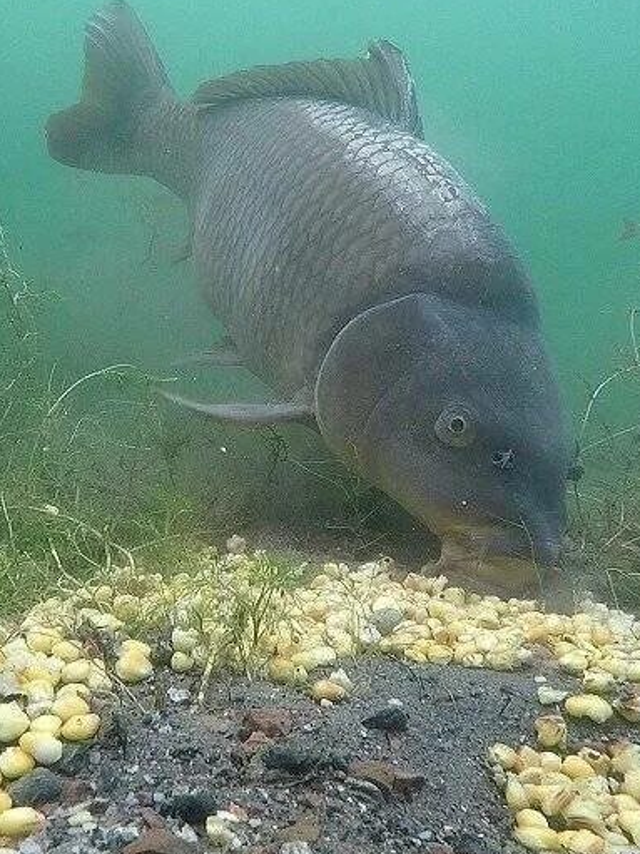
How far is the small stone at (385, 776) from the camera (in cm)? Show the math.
Edges: (349, 764), (419, 791)
Real size ~ 2.1 cm
Size in the image = sqrt((419 - 349)**2 + (791 - 764)**2) = 75 px
Focal length ~ 1120 px
Depth = focal length * real size / size in the image = 1120 * 2.1 / 75 = 31.4 cm
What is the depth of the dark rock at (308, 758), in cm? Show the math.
Edges: (261, 756), (346, 765)
Real size ~ 2.4 cm
Size in the image = sqrt((346 - 261)**2 + (765 - 756)**2) = 85 px
Depth = focal length * real size / size in the image = 1120 * 2.4 / 85 = 31.6 cm
